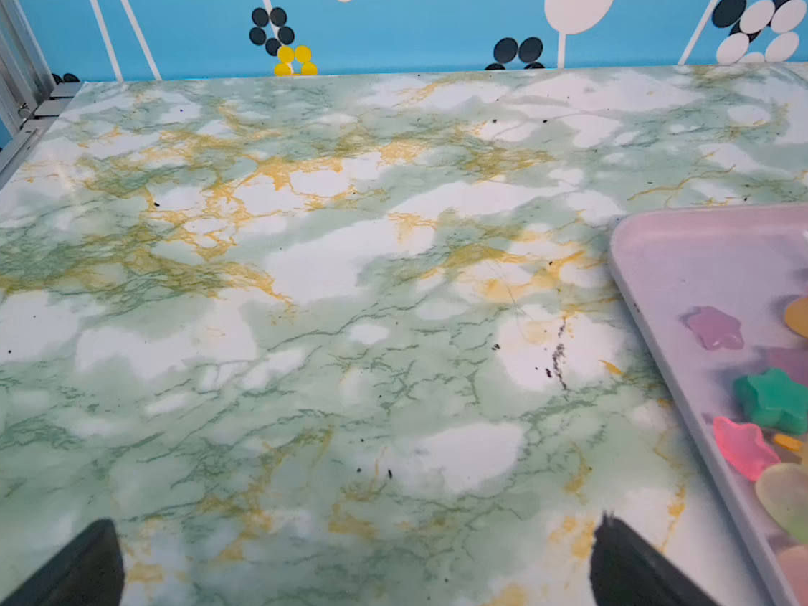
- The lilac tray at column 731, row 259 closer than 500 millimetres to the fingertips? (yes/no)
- Yes.
